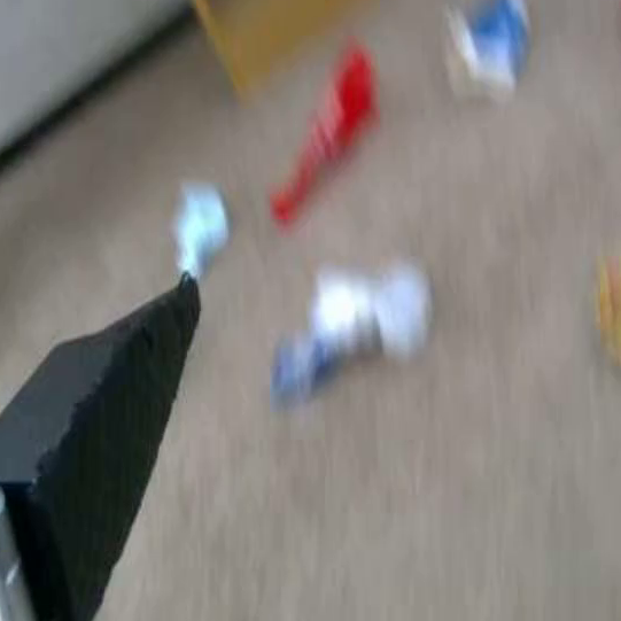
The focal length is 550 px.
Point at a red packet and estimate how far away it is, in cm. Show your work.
Pixel: (343, 114)
Edges: (310, 130), (348, 149)
Size in pixels = √((348 - 310)² + (149 - 130)²) = 42 px
Physical size ≈ 5.8 cm
Depth = focal length · physical size / size in pixels = 550 · 5.8 / 42 = 76.0 cm
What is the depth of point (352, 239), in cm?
69.6
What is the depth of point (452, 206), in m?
0.656
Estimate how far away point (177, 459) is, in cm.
60.7
